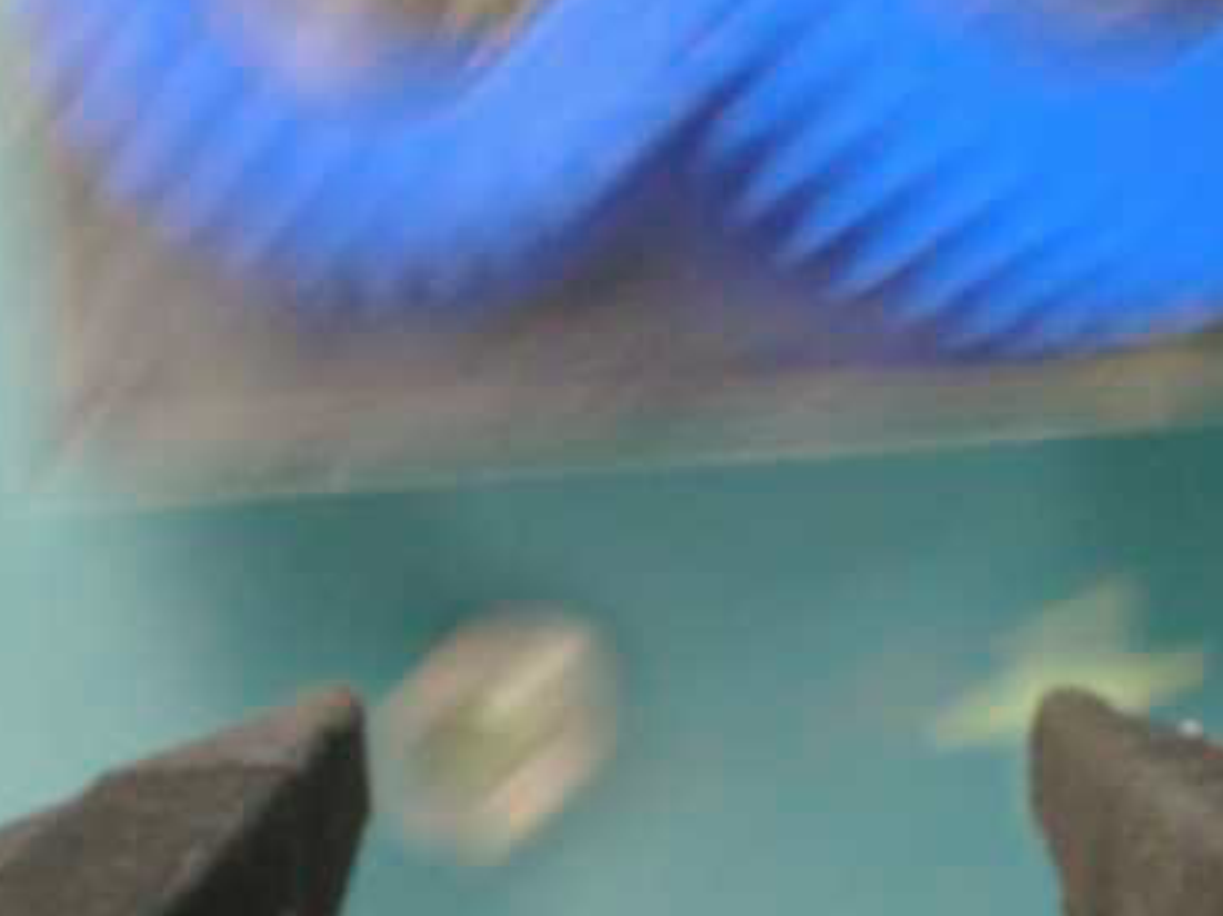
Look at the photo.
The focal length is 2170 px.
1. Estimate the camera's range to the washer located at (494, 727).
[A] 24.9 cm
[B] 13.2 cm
A
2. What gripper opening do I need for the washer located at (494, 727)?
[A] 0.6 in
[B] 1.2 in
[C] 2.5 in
B
